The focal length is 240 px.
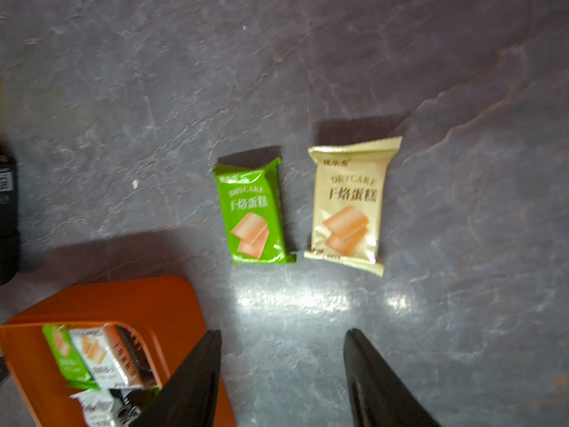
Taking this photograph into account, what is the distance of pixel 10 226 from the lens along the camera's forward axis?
0.257 m

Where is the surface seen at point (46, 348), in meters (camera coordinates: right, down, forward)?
(-0.257, 0.136, 0.255)

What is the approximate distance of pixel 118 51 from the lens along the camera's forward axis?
0.601 ft

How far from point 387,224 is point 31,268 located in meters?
0.393

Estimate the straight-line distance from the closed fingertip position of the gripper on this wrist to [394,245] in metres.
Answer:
0.111

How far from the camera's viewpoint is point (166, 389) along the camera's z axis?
0.067 metres

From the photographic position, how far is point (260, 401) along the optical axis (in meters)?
0.240

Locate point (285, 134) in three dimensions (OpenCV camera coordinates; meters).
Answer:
(0.000, -0.052, 0.169)

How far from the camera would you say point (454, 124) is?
143 millimetres

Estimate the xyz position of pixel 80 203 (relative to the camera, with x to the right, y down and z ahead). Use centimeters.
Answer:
(-20.3, -1.0, 23.4)

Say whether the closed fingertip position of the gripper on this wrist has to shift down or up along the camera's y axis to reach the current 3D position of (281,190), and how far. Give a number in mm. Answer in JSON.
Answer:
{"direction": "up", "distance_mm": 65}

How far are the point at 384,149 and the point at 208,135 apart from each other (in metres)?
0.126

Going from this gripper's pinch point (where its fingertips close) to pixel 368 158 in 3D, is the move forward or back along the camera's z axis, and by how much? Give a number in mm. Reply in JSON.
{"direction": "forward", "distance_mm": 50}

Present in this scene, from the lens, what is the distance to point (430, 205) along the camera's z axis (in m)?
0.157

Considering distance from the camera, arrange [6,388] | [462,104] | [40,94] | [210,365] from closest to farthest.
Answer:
[210,365]
[462,104]
[40,94]
[6,388]

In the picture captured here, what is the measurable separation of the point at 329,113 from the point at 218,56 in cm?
8.7

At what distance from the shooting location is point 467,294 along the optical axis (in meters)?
0.166

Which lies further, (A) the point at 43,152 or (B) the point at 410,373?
(A) the point at 43,152

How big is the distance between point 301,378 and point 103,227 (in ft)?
0.763

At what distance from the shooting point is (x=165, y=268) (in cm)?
22.8

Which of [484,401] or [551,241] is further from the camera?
[484,401]

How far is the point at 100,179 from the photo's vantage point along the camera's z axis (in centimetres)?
22.0

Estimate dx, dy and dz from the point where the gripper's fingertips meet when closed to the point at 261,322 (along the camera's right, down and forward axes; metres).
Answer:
(-0.019, 0.042, 0.119)

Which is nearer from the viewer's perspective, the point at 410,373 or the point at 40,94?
the point at 410,373

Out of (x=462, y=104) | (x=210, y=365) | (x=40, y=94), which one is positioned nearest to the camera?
(x=210, y=365)

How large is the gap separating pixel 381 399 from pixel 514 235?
0.145 metres
